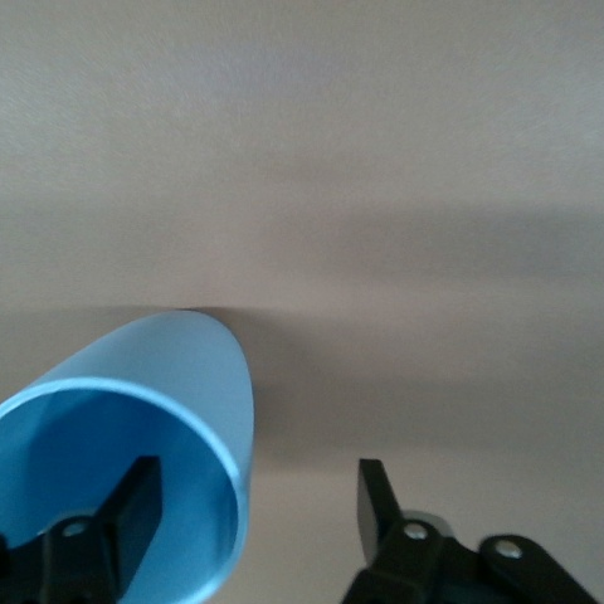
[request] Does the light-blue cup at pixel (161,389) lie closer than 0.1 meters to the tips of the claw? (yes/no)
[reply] yes
